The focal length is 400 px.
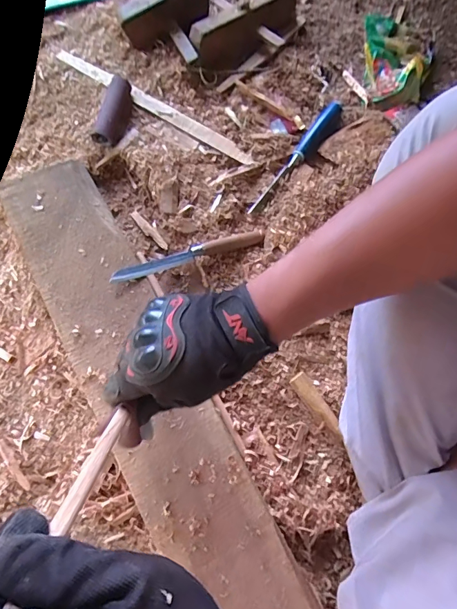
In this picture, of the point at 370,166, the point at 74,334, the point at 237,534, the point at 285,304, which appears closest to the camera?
the point at 285,304

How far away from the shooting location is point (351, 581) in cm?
36.5

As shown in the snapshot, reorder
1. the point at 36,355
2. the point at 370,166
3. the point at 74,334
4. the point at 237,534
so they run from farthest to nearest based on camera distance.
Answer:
the point at 370,166 → the point at 36,355 → the point at 74,334 → the point at 237,534

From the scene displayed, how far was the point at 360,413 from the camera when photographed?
44.0 cm

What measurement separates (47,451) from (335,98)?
0.657m

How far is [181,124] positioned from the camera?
608 millimetres

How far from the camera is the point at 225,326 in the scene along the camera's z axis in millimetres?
323

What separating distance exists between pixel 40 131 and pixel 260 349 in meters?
0.507

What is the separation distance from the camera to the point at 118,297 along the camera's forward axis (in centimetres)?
48.9

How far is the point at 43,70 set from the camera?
62.8 cm

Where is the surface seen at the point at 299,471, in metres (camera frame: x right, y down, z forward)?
(0.088, 0.206, 0.498)

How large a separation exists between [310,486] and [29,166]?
57.9 cm

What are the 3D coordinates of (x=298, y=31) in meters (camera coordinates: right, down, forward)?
(0.117, -0.456, 0.674)

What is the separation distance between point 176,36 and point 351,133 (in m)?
0.313

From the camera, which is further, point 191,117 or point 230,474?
point 191,117

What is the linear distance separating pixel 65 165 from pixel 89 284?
17.9 cm

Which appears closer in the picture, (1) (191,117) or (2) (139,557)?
(2) (139,557)

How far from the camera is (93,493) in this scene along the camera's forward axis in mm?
482

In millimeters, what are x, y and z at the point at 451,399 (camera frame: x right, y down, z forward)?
(204, 87, 369)

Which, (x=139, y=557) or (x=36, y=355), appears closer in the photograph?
(x=139, y=557)

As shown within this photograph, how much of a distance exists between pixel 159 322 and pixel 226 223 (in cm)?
26.2

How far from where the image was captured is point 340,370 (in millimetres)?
521

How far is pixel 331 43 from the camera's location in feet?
2.218
